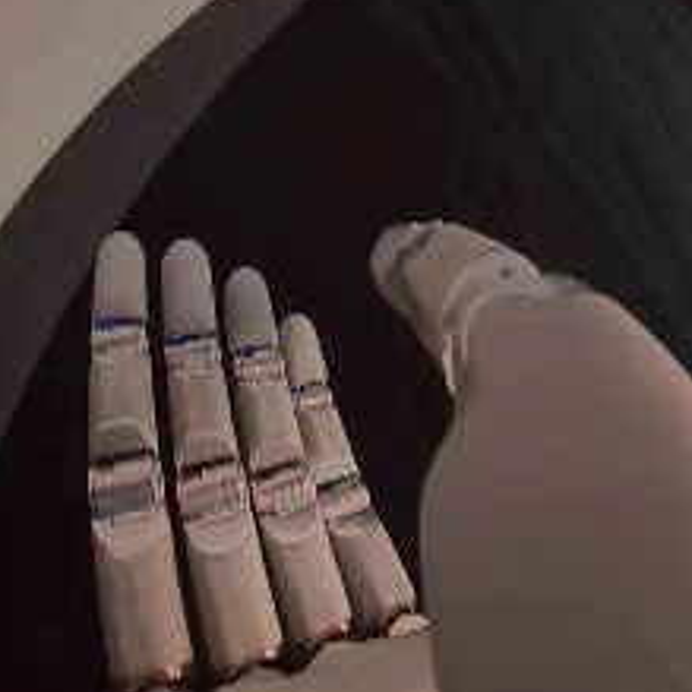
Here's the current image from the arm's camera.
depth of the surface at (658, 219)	103.8 centimetres
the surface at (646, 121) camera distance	109.1 centimetres
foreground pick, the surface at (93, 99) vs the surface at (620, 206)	the surface at (93, 99)
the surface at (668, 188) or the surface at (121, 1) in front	the surface at (121, 1)
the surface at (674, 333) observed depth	99.4 centimetres
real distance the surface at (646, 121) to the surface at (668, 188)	19.3 centimetres
